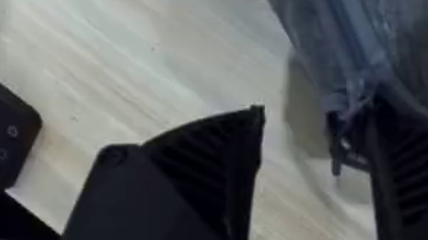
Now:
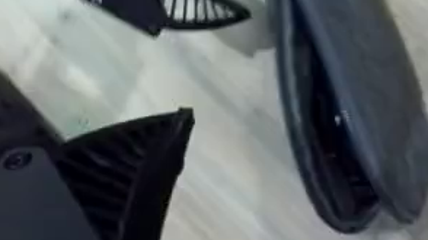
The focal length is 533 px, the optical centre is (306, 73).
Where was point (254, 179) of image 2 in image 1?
[217, 59]
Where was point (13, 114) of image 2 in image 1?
out of view
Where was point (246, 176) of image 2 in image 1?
[206, 56]
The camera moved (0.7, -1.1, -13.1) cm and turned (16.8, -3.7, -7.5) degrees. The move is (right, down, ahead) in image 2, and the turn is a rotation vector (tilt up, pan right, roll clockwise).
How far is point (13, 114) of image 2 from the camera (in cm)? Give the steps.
Match in image 1: out of view, so can't triangulate
Depth ~ 49.4 cm
